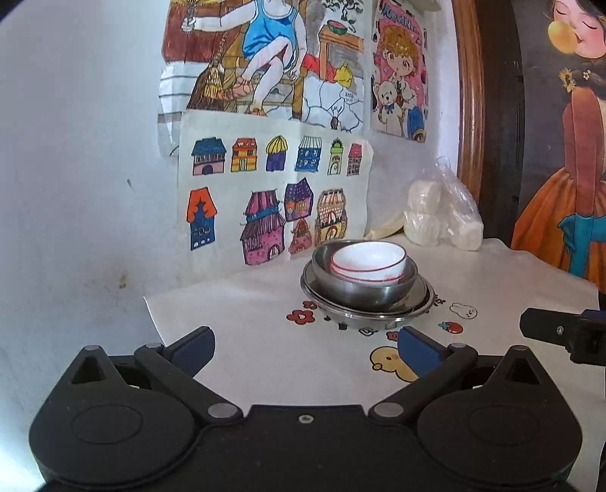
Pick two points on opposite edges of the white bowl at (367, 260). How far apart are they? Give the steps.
Actual size ~ 8.4 cm
Edges: (330, 260), (404, 260)
Size in pixels = 404 - 330 = 74 px
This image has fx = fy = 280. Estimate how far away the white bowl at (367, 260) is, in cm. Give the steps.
Distance from the camera = focal length * actual size / size in pixels = 280 * 8.4 / 74 = 31.8 cm
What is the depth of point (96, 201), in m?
0.26
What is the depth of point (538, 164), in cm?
65.1
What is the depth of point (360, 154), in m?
0.52
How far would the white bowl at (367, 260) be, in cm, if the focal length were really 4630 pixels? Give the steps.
Distance from the camera = focal length * actual size / size in pixels = 4630 * 8.4 / 74 = 525.6 cm
